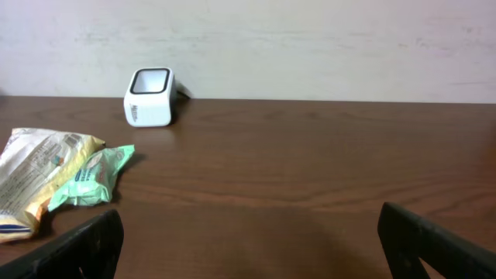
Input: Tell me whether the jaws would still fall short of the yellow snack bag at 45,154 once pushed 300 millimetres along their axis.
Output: no
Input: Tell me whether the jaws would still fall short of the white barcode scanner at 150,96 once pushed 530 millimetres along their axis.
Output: no
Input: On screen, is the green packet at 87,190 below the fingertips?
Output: No.
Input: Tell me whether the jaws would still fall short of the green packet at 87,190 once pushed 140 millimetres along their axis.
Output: yes
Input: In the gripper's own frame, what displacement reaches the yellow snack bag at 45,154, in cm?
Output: The TCP reaches the yellow snack bag at 45,154 after a tool-frame translation of 26.9 centimetres to the left, 8.6 centimetres down and 22.0 centimetres forward.
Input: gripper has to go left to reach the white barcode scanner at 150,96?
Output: yes
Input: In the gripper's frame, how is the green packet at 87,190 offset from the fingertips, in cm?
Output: In the end effector's own frame, reaching the green packet at 87,190 takes a move of 19.4 centimetres to the left, 11.2 centimetres down and 17.7 centimetres forward.
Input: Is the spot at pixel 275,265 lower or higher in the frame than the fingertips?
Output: The spot at pixel 275,265 is lower in the frame.
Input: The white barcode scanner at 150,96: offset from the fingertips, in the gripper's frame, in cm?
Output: Shift 18.1 centimetres to the left, 5.2 centimetres down and 38.7 centimetres forward.
